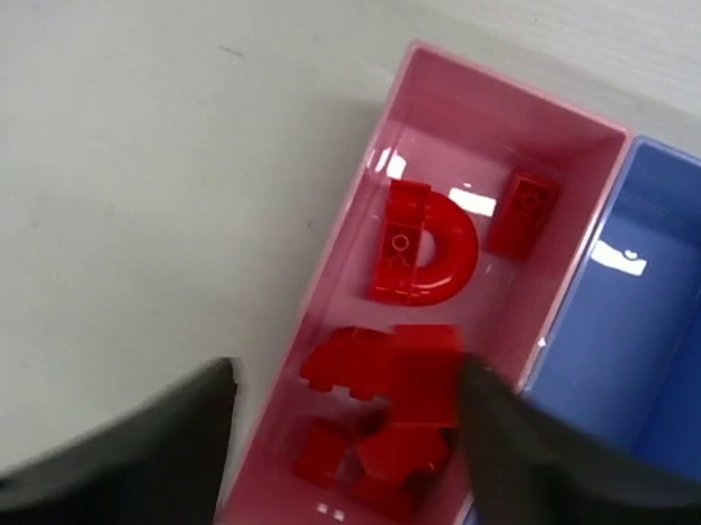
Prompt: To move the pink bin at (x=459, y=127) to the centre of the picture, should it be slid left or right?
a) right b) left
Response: b) left

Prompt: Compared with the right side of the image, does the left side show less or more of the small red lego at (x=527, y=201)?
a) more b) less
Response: b) less

